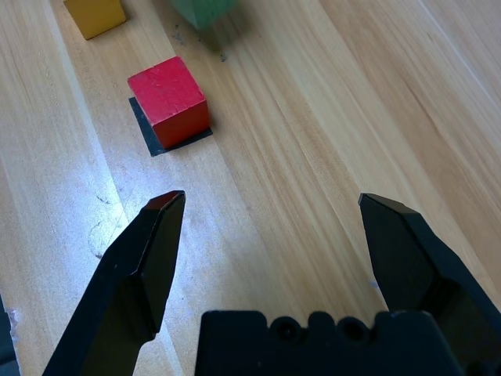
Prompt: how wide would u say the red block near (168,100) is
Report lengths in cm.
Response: 4.0cm

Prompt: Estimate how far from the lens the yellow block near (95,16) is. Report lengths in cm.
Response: 24.4cm

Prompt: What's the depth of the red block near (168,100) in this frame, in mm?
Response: 201mm

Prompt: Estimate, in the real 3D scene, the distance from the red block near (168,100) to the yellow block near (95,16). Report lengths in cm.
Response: 11.4cm

